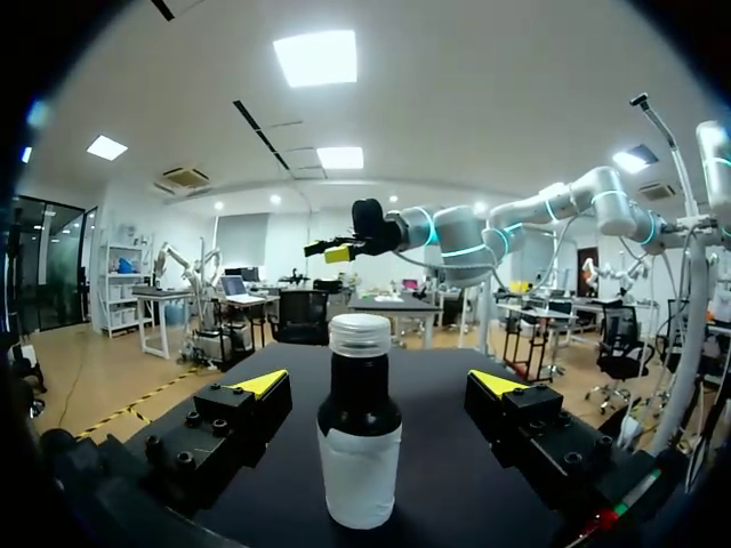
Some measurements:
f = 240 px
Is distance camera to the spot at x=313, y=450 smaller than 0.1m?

nope

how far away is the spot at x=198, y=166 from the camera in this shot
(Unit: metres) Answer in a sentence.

The camera is separated from the spot at x=198, y=166 by 2.37m.

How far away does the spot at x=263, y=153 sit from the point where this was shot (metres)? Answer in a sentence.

The picture puts the spot at x=263, y=153 at a depth of 2.41m.

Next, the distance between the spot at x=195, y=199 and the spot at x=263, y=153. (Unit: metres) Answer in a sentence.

The direct distance between the spot at x=195, y=199 and the spot at x=263, y=153 works out to 2.00m.

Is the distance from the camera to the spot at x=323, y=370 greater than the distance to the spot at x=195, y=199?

nope

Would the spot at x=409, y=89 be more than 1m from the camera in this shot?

yep

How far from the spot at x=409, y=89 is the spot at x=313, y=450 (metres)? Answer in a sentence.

The distance from the spot at x=313, y=450 to the spot at x=409, y=89 is 2.15m.

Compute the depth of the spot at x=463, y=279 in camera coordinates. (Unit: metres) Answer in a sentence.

The distance between the lens and the spot at x=463, y=279 is 0.47m.

